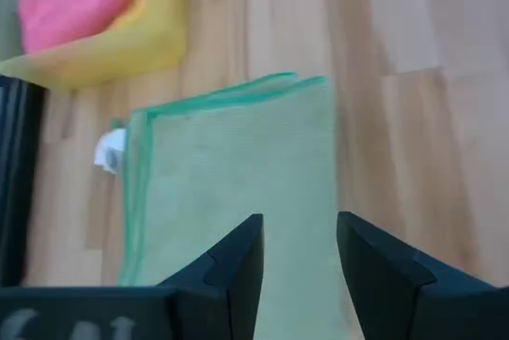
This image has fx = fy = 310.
Moving the green towel at (231, 147) toward the small white tag: is that a move to the left or to the right in this view? -> Left
Is the small white tag over 1 cm wide? -> Yes
